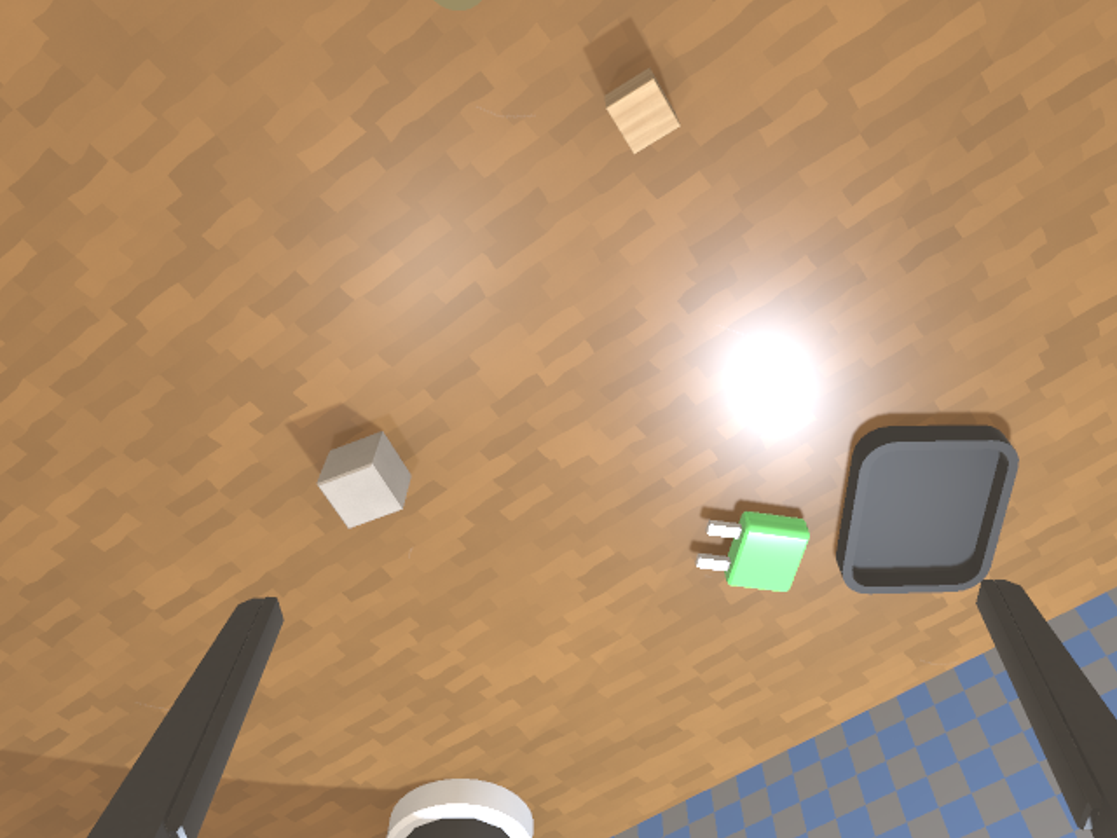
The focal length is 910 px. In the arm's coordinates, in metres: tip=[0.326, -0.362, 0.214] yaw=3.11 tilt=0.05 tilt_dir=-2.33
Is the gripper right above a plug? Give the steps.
Plug: pixel (760, 550)
Spot straight below the gripper: (594, 112)
Error right in the image ≈ 0.076 m
Error up in the image ≈ -0.217 m
Image right, in the arm's axes = (cos(yaw), sin(yaw)) = (cos(3.11), sin(3.11)) = (-1.000, 0.032)
Image up, in the arm's axes = (-sin(yaw), cos(yaw)) = (-0.032, -1.000)
Move = error right × image right + error up × image up = 0.076 × (-1.000, 0.032) + (-0.217) × (-0.032, -1.000) = (-0.069, 0.219) m
New position = tip + move = (0.326, -0.362) + (-0.069, 0.219) = (0.257, -0.143) m
Distance to move = √((-0.069)² + 0.219²) = 0.230 m
Lined up (within 0.02 m)? 0.230 ≥ 0.02, so no
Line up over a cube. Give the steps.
Cube: pixel (641, 110)
Spot straight below the gripper: (594, 112)
Error right in the image ≈ 0.018 m
Error up in the image ≈ 0.006 m
Image right, in the arm's axes = (cos(yaw), sin(yaw)) = (cos(3.11), sin(3.11)) = (-1.000, 0.032)
Image up, in the arm's axes = (-sin(yaw), cos(yaw)) = (-0.032, -1.000)
Move = error right × image right + error up × image up = 0.018 × (-1.000, 0.032) + 0.006 × (-0.032, -1.000) = (-0.018, -0.005) m
New position = tip + move = (0.326, -0.362) + (-0.018, -0.005) = (0.308, -0.367) m
Distance to move = √((-0.018)² + (-0.005)²) = 0.019 m
Lined up already (within 0.02 m)? 0.019 < 0.02, so yes
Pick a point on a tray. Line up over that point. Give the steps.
Tray: pixel (924, 508)
Spot straight below the gripper: (594, 112)
Error right in the image ≈ 0.163 m
Error up in the image ≈ -0.204 m
Image right, in the arm's axes = (cos(yaw), sin(yaw)) = (cos(3.11), sin(3.11)) = (-1.000, 0.032)
Image up, in the arm's axes = (-sin(yaw), cos(yaw)) = (-0.032, -1.000)
Move = error right × image right + error up × image up = 0.163 × (-1.000, 0.032) + (-0.204) × (-0.032, -1.000) = (-0.156, 0.209) m
New position = tip + move = (0.326, -0.362) + (-0.156, 0.209) = (0.170, -0.153) m
Distance to move = √((-0.156)² + 0.209²) = 0.261 m
Lined up already (within 0.02 m)? 0.261 ≥ 0.02, so no
